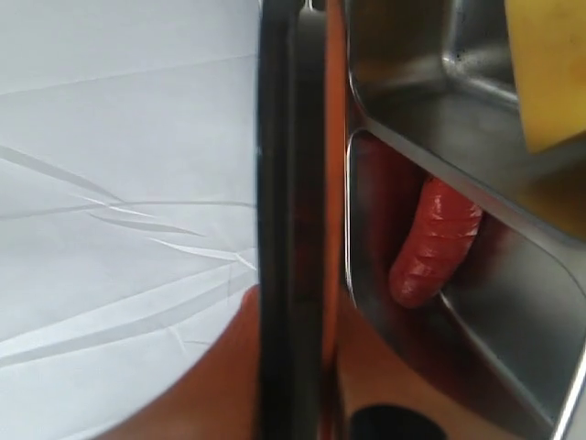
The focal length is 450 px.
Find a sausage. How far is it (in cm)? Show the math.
Pixel: (444, 229)
Edge pixels: (408, 237), (463, 259)
Size in pixels = sqrt((463 - 408)^2 + (259 - 237)^2) = 59 px
True size ≈ 2.7 cm
Depth = focal length * true size / size in pixels = 450 * 2.7 / 59 = 20.6 cm
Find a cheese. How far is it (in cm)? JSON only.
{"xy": [546, 27], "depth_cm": 11.2}
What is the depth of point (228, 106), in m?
0.571
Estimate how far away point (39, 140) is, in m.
0.512
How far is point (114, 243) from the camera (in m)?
0.554
